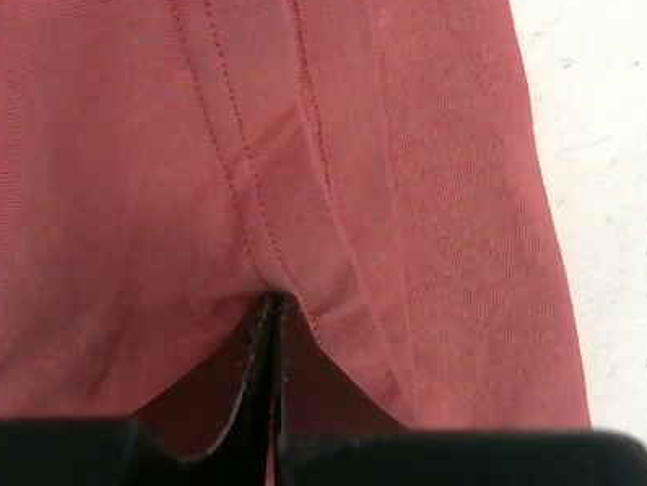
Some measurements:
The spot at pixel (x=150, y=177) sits 0.132 meters from the camera.
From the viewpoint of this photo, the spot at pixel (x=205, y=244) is 0.137 meters away.
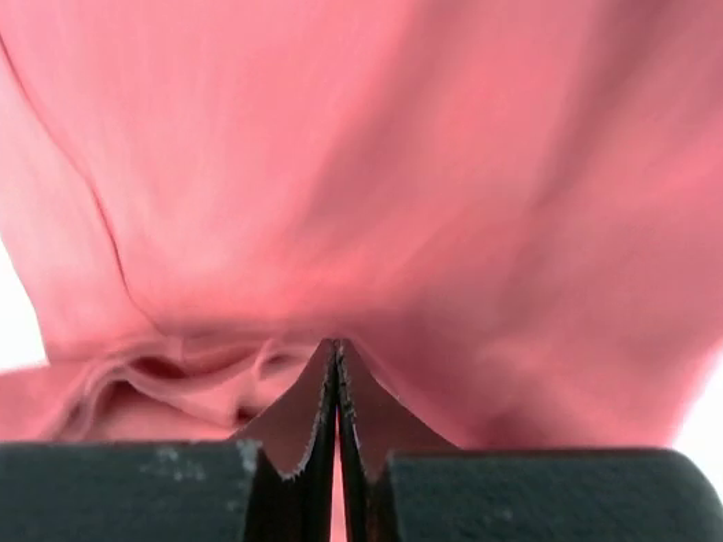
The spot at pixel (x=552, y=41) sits 0.125 meters from the camera.
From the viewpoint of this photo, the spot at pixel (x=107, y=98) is 0.156 meters away.
